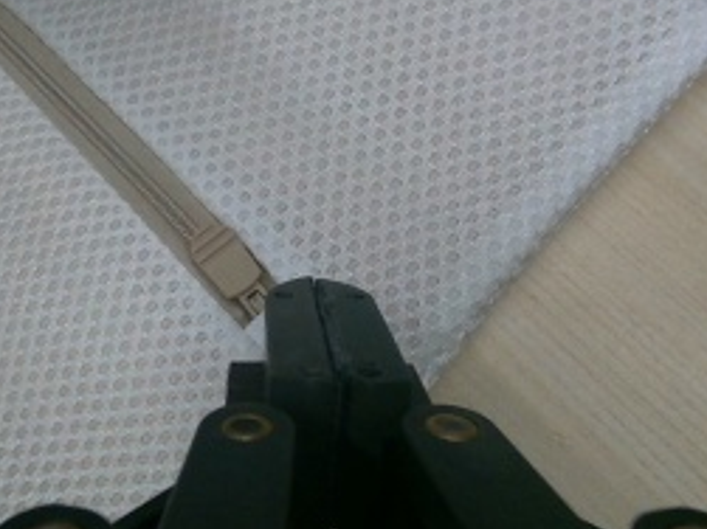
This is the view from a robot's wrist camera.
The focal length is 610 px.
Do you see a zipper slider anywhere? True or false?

True

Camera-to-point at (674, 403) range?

132 millimetres

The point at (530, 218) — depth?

138 millimetres

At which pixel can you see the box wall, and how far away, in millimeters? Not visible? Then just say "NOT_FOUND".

NOT_FOUND

